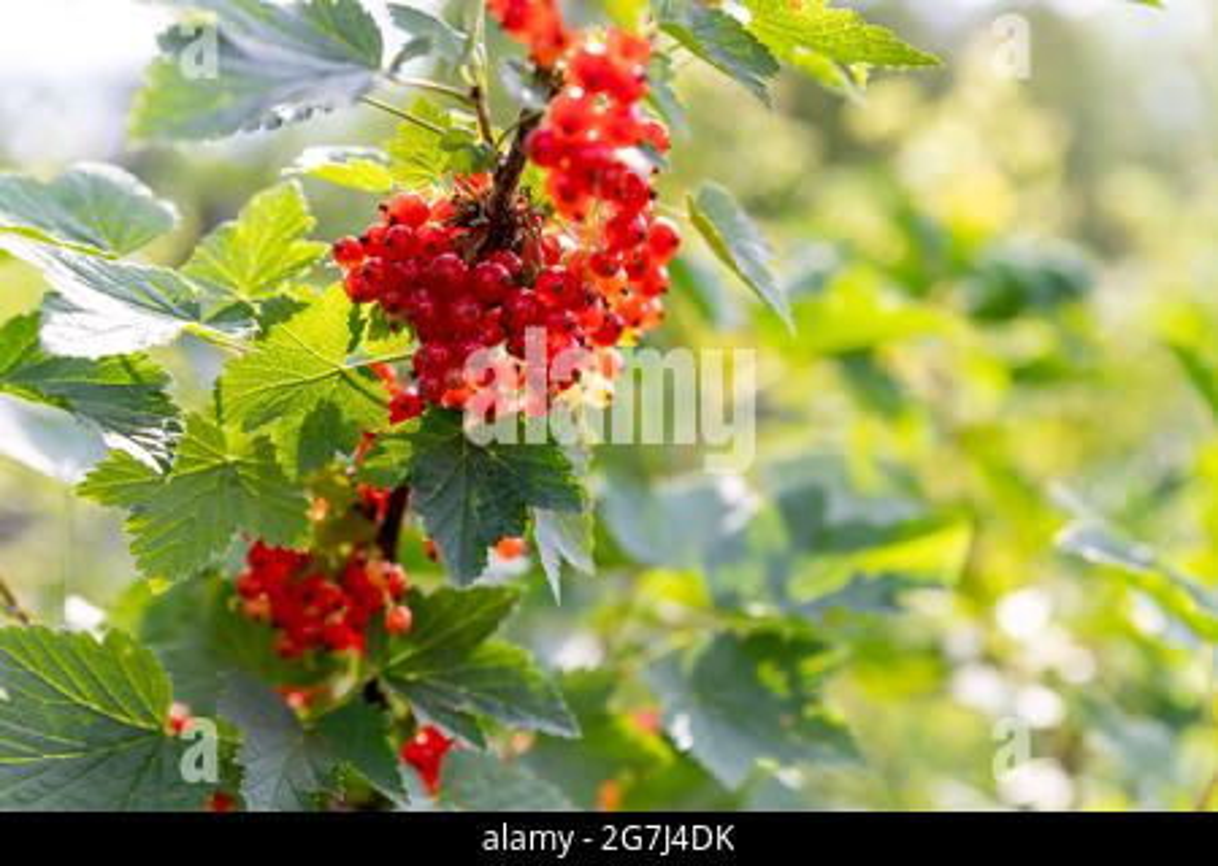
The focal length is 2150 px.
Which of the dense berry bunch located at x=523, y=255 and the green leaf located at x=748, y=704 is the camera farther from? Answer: the green leaf
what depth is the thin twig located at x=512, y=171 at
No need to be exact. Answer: 455 millimetres
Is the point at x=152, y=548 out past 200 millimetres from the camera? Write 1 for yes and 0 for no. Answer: 1
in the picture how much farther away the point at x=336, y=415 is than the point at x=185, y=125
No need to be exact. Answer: 65 millimetres
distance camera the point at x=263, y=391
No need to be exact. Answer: 464 millimetres
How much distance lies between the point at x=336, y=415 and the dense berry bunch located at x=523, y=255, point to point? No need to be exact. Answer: 54 millimetres
